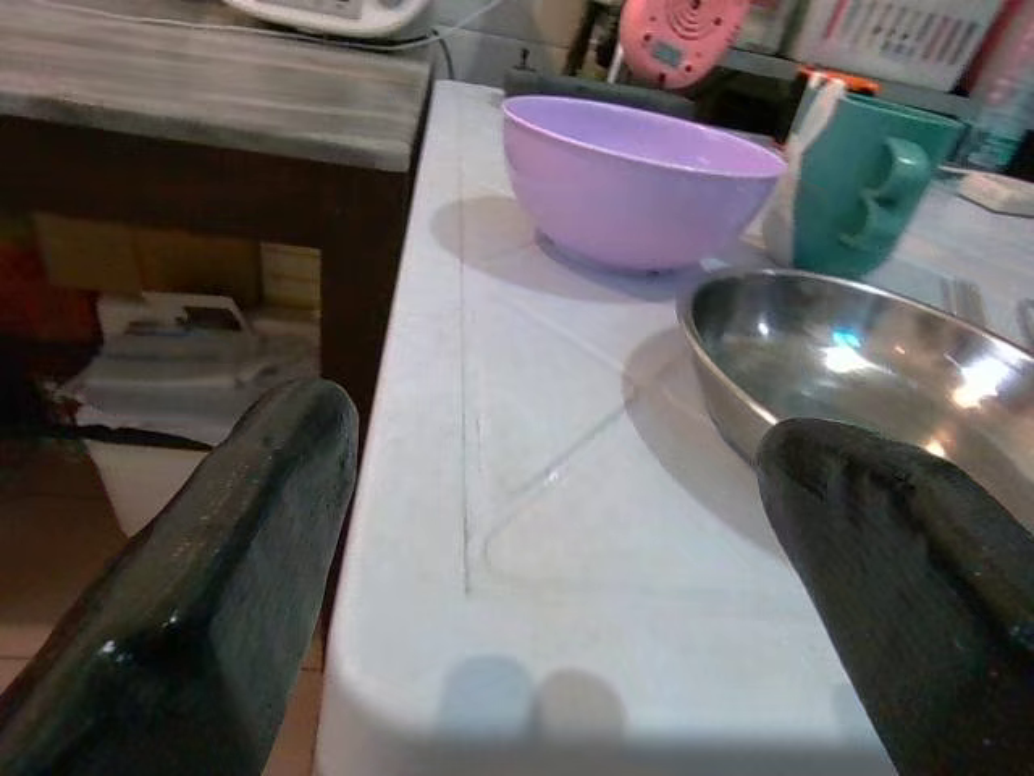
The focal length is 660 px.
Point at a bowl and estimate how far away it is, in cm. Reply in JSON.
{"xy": [634, 177], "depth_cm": 27.0}
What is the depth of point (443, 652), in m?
0.136
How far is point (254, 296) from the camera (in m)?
1.026
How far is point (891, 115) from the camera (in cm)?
31.4
